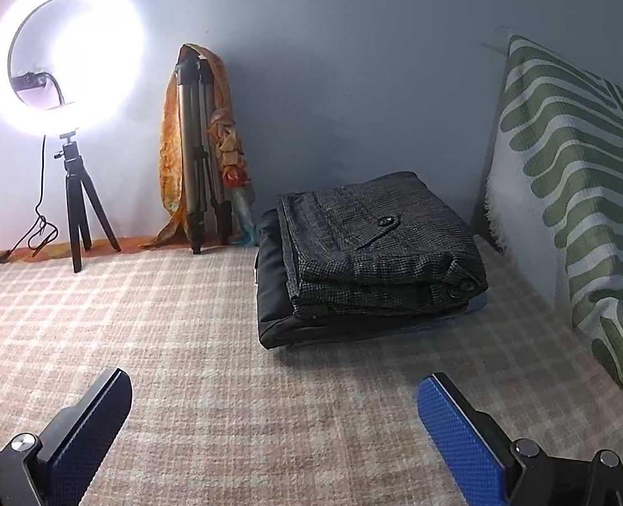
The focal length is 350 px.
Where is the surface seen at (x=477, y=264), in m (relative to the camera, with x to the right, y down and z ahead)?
(0.164, 0.010, 0.316)

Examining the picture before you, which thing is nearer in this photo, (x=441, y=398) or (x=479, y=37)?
(x=441, y=398)

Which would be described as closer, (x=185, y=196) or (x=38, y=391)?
(x=38, y=391)

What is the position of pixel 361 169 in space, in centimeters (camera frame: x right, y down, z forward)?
(9.2, -15.1, 61.6)

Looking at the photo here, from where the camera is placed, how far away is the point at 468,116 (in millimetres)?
585

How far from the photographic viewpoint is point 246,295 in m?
0.442

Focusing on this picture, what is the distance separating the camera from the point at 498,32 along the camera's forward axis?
49.7cm

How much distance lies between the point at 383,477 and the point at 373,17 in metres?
0.620

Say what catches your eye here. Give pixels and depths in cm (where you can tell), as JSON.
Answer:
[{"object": "striped pillow", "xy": [606, 193]}, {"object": "checked bed", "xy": [213, 384], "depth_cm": 31.5}]

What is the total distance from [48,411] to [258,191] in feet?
1.562

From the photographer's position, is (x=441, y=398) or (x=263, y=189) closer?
(x=441, y=398)

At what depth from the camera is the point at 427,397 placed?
10.0cm

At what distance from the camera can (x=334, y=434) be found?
0.275 m

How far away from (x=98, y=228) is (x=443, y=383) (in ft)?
2.044

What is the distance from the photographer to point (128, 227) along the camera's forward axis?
22.58 inches

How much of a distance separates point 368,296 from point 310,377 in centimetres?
9.9

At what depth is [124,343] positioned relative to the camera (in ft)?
1.146

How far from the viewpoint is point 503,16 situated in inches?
18.83
